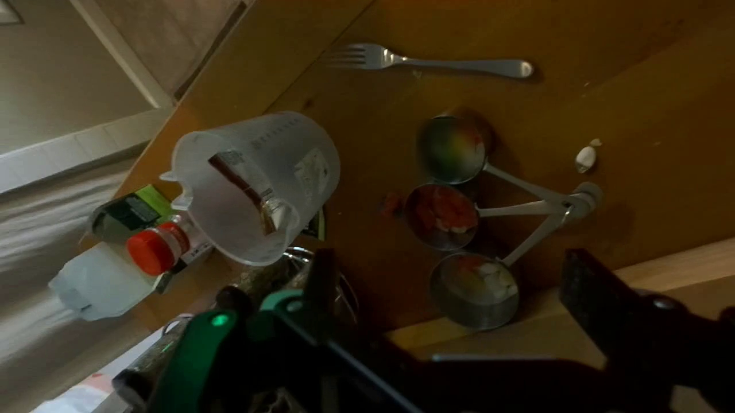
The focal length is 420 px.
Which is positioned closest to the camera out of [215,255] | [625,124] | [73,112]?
[625,124]

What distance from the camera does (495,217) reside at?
15.98 inches

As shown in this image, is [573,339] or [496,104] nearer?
[496,104]

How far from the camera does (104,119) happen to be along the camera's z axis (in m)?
1.597

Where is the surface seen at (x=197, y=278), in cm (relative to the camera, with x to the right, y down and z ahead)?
(-29.3, 11.7, 71.2)

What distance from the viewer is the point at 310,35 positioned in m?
0.399

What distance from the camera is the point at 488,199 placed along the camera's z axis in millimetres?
397

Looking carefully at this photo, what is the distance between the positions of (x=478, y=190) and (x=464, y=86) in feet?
0.318

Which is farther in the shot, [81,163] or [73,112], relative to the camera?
[73,112]

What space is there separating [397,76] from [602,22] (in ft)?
0.533

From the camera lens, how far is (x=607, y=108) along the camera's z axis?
0.318m

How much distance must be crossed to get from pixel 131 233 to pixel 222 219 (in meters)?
0.232

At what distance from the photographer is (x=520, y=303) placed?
43.2cm

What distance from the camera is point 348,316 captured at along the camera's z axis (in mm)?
540

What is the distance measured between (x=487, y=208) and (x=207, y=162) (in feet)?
0.903

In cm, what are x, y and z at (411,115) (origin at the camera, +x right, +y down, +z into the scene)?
(3.8, -8.8, 39.3)

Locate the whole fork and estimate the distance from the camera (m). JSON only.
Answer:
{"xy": [459, 65], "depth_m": 0.349}

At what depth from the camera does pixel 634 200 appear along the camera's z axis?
0.343m
